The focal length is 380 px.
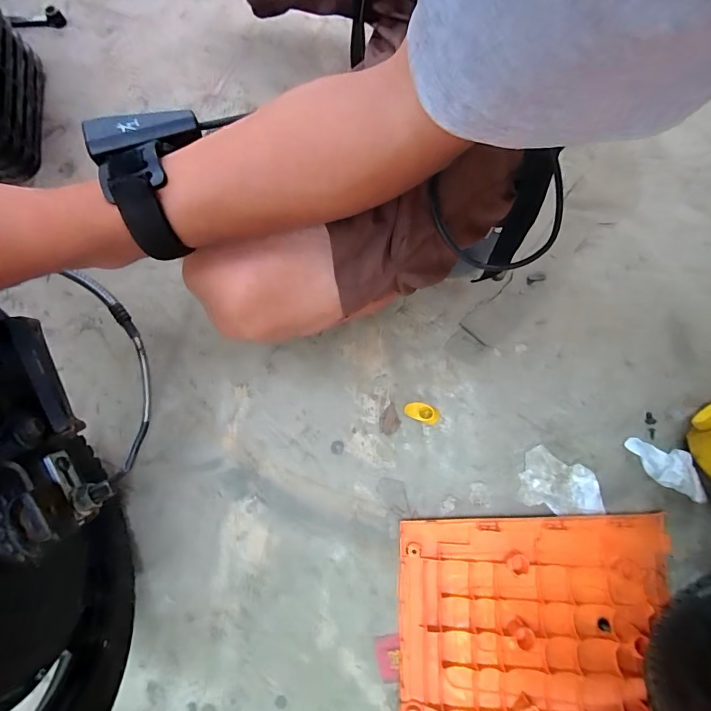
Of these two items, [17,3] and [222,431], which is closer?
[222,431]

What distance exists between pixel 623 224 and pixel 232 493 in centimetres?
70.6

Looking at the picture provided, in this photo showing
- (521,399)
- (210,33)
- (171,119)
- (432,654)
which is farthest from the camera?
(210,33)

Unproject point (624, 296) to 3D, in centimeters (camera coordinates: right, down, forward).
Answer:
(39.3, -8.6, 56.3)

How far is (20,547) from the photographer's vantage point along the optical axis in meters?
0.296

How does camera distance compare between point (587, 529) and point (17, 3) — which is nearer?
point (587, 529)

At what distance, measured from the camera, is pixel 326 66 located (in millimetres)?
668

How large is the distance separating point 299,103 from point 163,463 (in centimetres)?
47.1

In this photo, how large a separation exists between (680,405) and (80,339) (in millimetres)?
842

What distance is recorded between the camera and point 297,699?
442 mm

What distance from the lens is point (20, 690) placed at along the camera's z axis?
290mm

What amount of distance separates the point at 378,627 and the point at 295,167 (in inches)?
19.69

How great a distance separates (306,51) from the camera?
2.237 feet

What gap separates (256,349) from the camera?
547 mm

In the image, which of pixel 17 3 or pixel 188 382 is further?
pixel 17 3

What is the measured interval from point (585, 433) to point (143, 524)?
0.595 meters

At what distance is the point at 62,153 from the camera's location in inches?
25.33

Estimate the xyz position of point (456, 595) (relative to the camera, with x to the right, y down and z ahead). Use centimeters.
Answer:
(12.1, 28.9, 46.4)

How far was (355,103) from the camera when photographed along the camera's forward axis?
206mm

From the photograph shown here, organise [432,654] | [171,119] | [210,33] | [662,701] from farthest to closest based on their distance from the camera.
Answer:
[210,33]
[432,654]
[662,701]
[171,119]

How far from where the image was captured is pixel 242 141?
0.709 feet

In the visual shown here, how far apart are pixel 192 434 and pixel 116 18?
31.06 inches

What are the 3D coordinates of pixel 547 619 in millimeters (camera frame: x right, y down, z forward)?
(226, 310, 453)
